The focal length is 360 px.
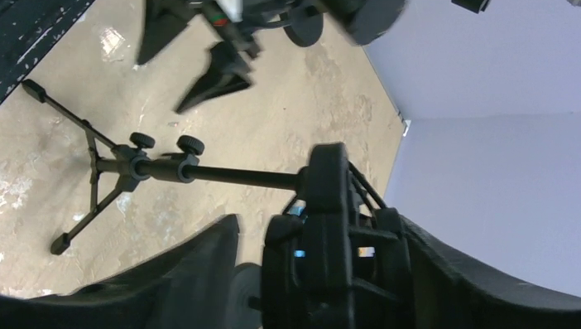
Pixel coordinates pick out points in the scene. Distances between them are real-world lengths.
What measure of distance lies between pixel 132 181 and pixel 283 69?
1.187ft

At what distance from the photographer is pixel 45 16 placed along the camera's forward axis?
360mm

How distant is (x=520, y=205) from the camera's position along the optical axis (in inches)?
29.20

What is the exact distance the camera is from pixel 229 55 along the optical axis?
0.862 ft

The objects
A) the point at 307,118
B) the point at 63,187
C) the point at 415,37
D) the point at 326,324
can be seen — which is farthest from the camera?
the point at 415,37

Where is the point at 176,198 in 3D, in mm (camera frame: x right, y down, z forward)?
(-144, 44, 467)

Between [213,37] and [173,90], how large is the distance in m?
0.102

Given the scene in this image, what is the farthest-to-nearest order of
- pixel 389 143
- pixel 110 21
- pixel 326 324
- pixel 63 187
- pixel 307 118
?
pixel 389 143 → pixel 307 118 → pixel 110 21 → pixel 63 187 → pixel 326 324

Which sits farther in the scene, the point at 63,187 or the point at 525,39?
the point at 525,39

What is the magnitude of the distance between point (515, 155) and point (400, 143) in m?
0.286

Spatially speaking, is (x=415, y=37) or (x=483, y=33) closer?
(x=483, y=33)

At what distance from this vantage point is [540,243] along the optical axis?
26.79 inches

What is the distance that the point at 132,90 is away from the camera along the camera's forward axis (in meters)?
0.425

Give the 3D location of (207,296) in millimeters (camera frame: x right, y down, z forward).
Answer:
(-24, 39, 106)

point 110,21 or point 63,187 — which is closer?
point 63,187

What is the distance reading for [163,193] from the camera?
454 mm

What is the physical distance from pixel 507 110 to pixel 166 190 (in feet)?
2.721

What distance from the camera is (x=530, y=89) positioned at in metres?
0.790

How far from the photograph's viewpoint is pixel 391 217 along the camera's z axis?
0.417 ft

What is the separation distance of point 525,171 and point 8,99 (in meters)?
0.902

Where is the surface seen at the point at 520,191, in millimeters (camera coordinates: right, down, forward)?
(510, 58, 757)

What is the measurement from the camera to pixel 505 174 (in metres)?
0.797

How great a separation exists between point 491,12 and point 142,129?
2.168 ft
